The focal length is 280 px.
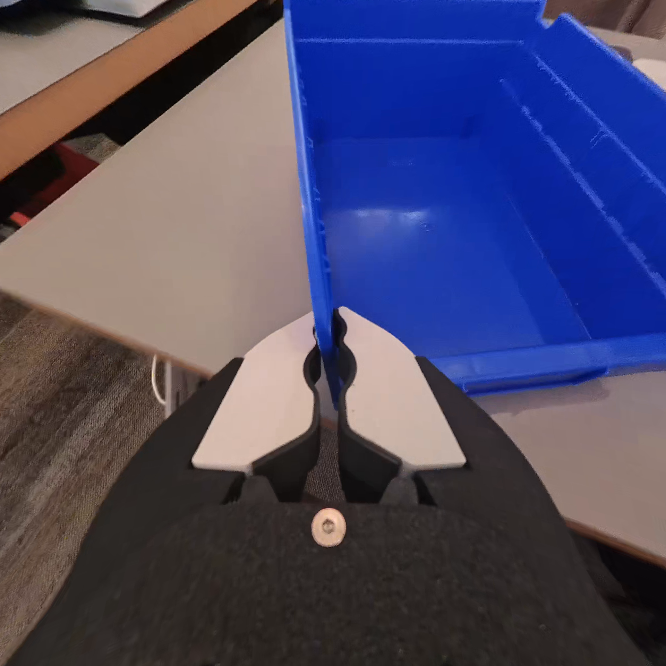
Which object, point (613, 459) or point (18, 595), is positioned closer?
point (613, 459)

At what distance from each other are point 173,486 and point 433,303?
7.78 inches

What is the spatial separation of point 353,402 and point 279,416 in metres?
0.021

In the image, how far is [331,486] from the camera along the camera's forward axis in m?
0.755

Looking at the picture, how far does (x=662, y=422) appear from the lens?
178 mm

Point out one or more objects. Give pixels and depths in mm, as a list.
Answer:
- empty blue bin (450, 90): 267 mm

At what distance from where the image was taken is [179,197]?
10.04 inches

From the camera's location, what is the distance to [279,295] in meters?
0.212

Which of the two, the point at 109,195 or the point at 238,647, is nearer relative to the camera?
the point at 238,647

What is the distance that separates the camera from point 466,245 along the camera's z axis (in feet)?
0.785

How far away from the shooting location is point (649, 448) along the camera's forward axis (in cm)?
17.1

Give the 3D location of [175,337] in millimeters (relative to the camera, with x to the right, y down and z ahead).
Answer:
(-109, 3, 193)

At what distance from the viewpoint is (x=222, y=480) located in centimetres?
6.0

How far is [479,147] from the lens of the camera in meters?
0.297

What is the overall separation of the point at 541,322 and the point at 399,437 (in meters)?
0.200

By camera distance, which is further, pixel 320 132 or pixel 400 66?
pixel 320 132

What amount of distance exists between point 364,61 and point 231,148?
5.82 inches

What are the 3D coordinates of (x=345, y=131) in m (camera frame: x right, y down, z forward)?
(0.013, -0.210, 0.291)
